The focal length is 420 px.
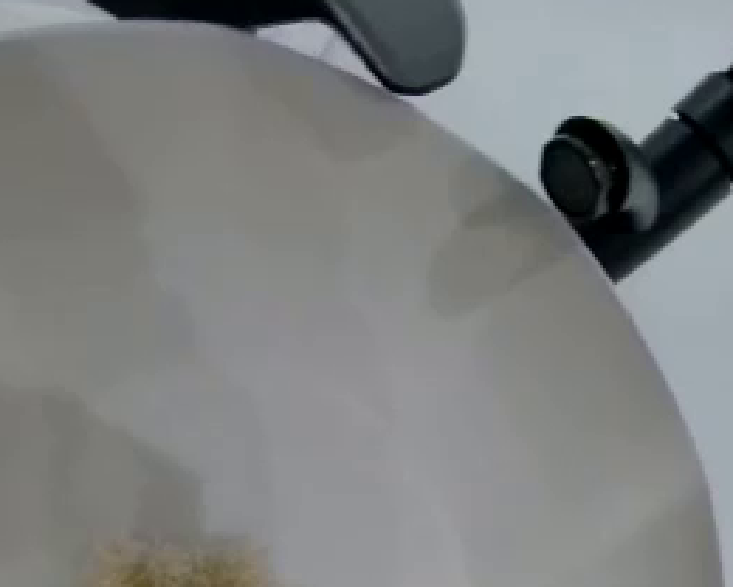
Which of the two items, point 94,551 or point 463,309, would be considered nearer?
point 94,551

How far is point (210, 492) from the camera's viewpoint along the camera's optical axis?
128 millimetres

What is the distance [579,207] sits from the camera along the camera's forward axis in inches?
4.87

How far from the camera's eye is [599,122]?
11.3 cm

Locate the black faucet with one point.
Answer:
(692, 125)

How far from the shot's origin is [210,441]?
13.4 cm

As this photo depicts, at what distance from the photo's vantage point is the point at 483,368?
6.44 inches

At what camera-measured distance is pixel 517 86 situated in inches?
13.13

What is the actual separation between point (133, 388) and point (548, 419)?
0.155m

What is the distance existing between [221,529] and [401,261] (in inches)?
4.50

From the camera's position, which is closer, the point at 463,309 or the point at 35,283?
the point at 35,283

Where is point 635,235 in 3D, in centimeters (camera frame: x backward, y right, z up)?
(-17.9, 11.2, 2.9)

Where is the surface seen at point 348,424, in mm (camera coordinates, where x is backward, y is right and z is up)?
(-150, -6, -47)

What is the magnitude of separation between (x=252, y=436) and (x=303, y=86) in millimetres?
116

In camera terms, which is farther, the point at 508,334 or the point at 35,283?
the point at 508,334

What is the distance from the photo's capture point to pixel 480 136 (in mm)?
353

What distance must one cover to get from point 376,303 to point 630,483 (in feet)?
0.398

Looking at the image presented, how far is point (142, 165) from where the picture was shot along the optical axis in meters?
0.129
